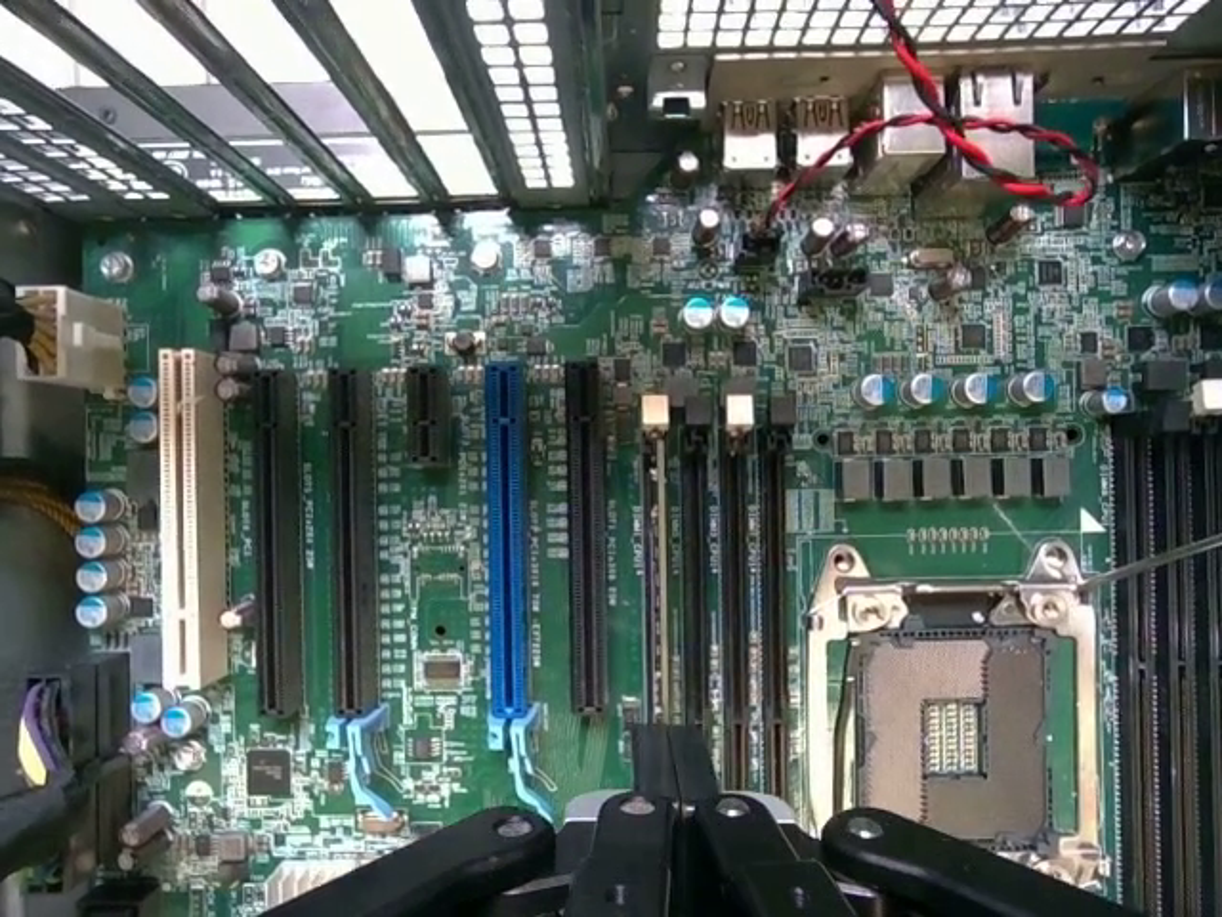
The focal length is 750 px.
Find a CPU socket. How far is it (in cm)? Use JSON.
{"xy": [951, 719], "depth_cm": 19.8}
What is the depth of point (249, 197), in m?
0.194
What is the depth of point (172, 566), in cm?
18.8
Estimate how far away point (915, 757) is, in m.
0.197
